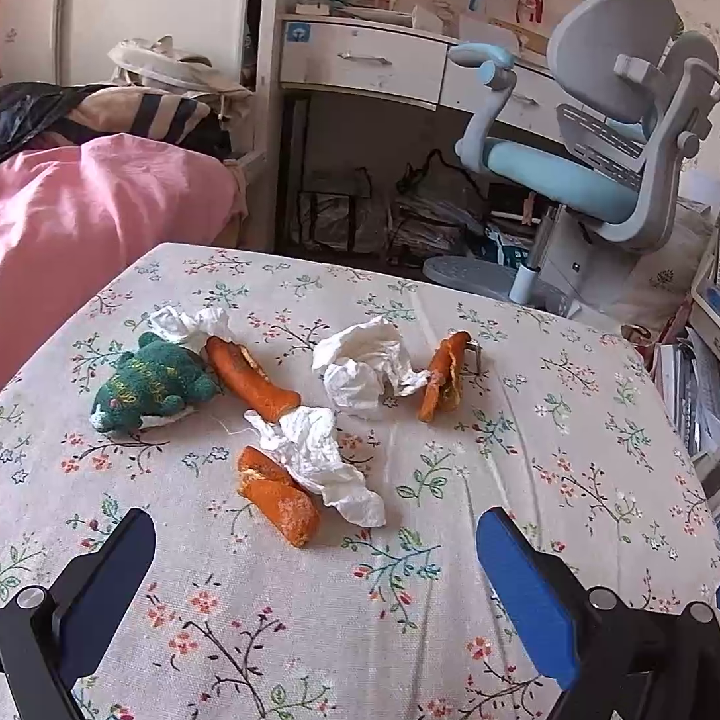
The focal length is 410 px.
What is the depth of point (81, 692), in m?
0.11
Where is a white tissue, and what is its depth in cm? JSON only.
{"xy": [354, 361], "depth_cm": 22.8}
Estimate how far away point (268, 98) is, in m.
0.79
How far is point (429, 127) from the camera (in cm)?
124.3
